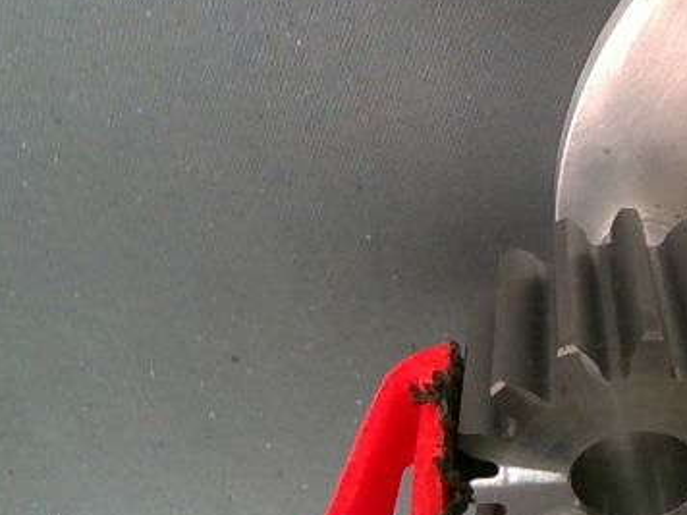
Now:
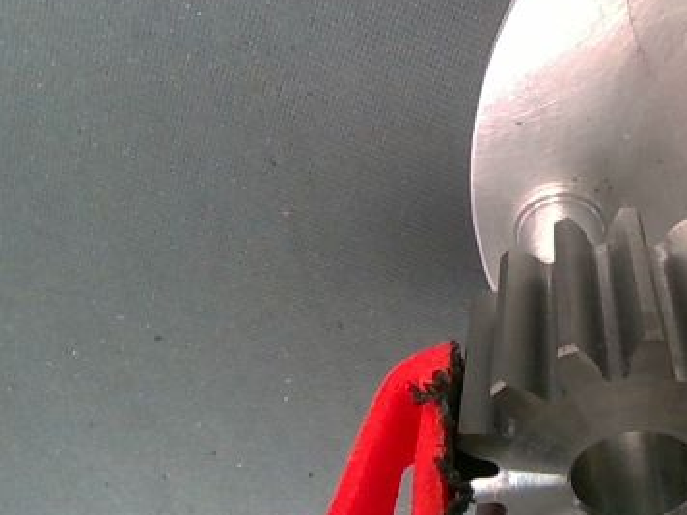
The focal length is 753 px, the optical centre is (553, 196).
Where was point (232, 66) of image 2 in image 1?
[327, 93]
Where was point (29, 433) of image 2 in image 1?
[100, 452]
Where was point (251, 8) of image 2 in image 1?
[350, 38]
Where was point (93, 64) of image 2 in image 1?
[192, 90]
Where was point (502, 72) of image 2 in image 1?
[591, 101]
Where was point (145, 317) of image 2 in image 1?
[223, 338]
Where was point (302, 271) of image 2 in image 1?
[380, 293]
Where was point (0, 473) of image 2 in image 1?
[68, 492]
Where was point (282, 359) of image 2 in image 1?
[355, 381]
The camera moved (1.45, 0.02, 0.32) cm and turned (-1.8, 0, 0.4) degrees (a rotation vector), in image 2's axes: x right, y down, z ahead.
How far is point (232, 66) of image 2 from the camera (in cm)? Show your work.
In image 1: (327, 93)
Lens distortion: small
Corrected for the turn = (327, 93) rotated by (1.8, 0, -0.4) degrees = (325, 70)
Parallax in x = 325 - 232 = 93 px
Pixels from centre = 325 - 553 = -228 px
Depth = (focal length * move right - pixels from centre * move ahead) / parallax = (753 * 1.45 - (-228) * 0.32) / 93 = (1091.85 - (-72.96)) / 93 = 1164.81 / 93 = 12.5 cm
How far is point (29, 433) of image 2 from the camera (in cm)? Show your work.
In image 1: (100, 452)
Lens distortion: too large to triangulate
Depth: about 15.9 cm
